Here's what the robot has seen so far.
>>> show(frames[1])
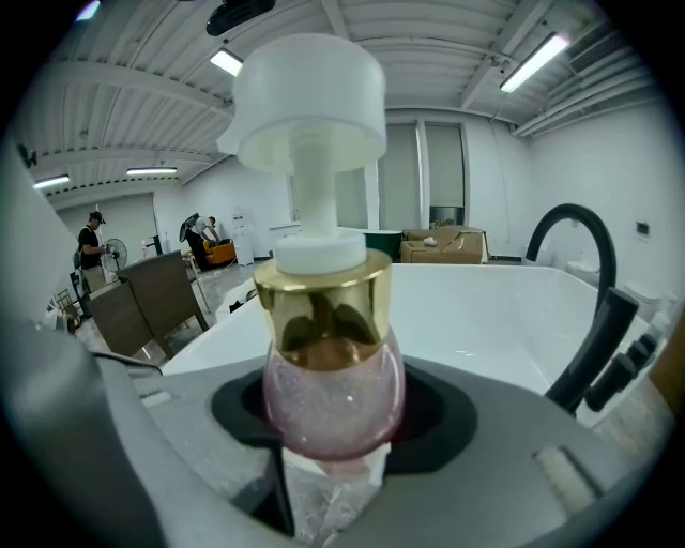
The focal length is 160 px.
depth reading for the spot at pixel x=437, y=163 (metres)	2.4
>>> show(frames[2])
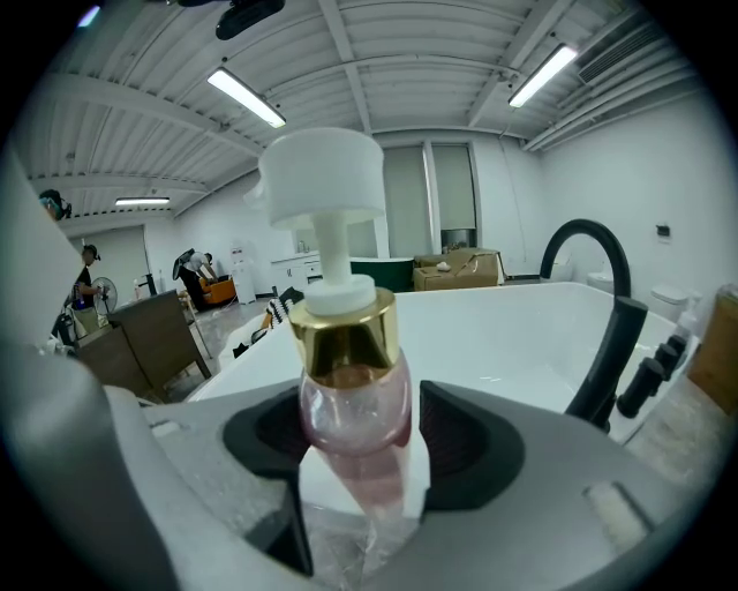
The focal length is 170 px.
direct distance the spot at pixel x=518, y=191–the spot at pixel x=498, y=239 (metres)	1.0
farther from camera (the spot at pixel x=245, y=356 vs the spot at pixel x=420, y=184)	spot at pixel x=420, y=184
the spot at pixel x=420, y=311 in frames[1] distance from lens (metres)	0.7
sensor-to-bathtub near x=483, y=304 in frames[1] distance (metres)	0.6
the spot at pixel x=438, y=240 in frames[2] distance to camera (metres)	2.9
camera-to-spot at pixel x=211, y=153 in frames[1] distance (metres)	2.7
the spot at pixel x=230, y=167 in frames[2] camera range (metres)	2.5
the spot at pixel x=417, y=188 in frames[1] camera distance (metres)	2.6
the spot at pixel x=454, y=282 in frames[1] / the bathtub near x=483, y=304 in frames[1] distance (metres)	0.2
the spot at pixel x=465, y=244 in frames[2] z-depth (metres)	3.0
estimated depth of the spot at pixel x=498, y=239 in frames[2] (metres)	2.7
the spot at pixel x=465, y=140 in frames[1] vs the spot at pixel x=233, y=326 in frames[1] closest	spot at pixel x=233, y=326 in frames[1]
